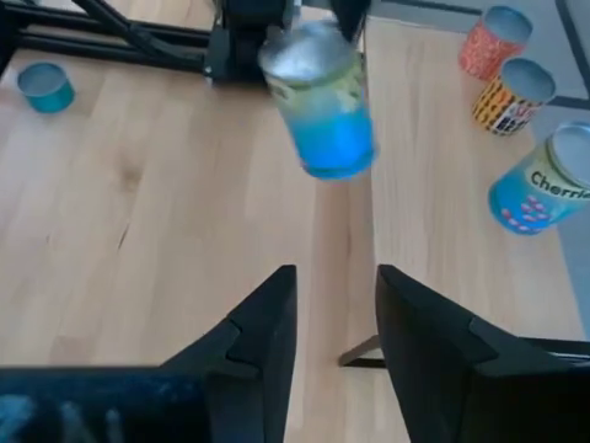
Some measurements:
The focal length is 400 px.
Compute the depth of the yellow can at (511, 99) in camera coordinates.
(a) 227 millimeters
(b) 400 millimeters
(b) 400 millimeters

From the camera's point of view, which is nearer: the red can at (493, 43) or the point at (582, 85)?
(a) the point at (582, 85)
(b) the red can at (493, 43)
(b) the red can at (493, 43)

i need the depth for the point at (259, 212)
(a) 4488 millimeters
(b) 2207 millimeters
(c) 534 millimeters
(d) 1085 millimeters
(c) 534 millimeters

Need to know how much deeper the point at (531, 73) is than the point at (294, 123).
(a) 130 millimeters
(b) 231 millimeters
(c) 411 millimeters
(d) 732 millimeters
(a) 130 millimeters

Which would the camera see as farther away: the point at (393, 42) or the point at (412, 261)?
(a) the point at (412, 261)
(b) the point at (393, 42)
(b) the point at (393, 42)

